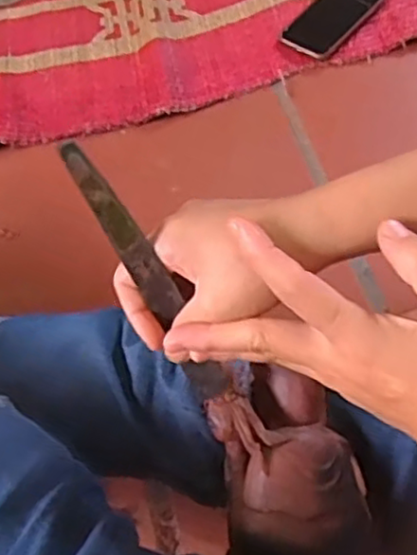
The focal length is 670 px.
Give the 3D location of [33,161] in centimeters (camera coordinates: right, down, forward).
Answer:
(-19.8, -13.3, 76.6)

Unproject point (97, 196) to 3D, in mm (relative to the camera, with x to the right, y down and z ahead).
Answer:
(-55, -41, 336)

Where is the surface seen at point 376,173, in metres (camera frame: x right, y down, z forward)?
(0.084, -0.052, 0.326)

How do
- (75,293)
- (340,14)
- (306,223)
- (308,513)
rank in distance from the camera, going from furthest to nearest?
(340,14)
(75,293)
(308,513)
(306,223)

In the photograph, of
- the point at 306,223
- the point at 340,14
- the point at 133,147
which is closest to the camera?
the point at 306,223

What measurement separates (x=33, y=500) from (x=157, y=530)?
215 mm

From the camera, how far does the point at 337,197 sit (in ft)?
1.08

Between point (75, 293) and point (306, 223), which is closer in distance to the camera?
point (306, 223)

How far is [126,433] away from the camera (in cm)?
49.8

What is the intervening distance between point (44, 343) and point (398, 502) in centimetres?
28.9

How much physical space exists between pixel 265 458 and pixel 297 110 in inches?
20.03

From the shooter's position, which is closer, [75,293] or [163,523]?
[163,523]

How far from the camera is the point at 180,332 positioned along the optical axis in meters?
0.34

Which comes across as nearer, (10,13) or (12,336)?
(12,336)

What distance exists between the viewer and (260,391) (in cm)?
43.3

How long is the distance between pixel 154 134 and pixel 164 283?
0.45 m

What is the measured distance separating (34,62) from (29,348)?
0.47 metres

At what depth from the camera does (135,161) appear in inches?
30.20

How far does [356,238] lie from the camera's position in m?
0.33

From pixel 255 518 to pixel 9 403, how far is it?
0.19 m

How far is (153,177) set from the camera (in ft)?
2.51

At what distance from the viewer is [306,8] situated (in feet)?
2.86

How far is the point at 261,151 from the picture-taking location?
78.1 cm
